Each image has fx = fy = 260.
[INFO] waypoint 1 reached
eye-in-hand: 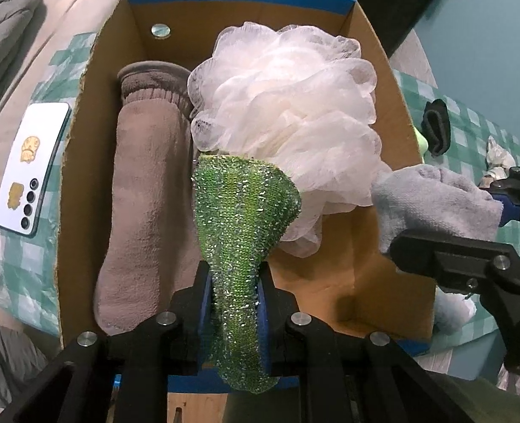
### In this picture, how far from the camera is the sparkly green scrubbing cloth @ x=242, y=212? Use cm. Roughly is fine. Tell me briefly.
It's 11 cm away.

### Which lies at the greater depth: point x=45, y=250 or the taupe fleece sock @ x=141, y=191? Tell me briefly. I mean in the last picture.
Point x=45, y=250 is more distant.

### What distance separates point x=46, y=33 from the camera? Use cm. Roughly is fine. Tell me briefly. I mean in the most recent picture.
Point x=46, y=33 sits about 49 cm away.

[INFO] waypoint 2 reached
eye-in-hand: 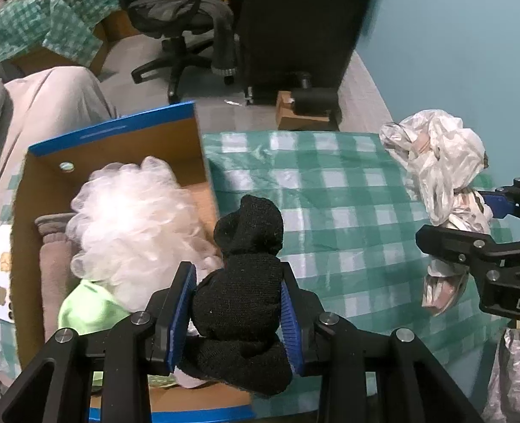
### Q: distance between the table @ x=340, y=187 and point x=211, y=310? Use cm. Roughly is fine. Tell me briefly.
~31 cm

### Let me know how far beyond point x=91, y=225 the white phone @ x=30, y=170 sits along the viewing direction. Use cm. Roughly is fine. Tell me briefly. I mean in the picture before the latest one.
Looks like 6 cm.

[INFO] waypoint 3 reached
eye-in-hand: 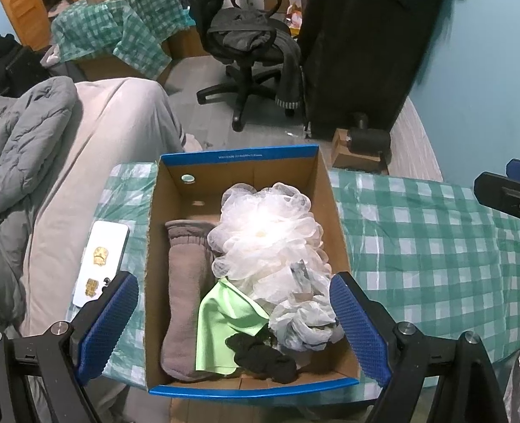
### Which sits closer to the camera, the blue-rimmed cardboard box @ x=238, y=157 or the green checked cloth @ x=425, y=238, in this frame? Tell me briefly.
It looks like the blue-rimmed cardboard box is nearer.

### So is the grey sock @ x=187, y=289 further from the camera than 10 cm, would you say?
yes

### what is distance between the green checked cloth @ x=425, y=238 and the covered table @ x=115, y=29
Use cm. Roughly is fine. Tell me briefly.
roughly 164 cm

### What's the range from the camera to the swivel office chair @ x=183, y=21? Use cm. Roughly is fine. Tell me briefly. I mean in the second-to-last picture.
It's about 83 cm away.

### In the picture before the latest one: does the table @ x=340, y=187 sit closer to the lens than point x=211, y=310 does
no

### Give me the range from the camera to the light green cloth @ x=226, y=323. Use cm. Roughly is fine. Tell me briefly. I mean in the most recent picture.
About 31 cm from the camera.

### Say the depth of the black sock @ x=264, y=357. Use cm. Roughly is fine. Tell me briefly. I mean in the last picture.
That's 28 cm.

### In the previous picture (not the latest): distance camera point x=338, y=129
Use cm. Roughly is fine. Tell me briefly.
Depth: 126 cm.

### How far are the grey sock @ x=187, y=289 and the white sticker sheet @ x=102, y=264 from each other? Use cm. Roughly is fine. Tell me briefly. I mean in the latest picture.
Somewhere around 19 cm.

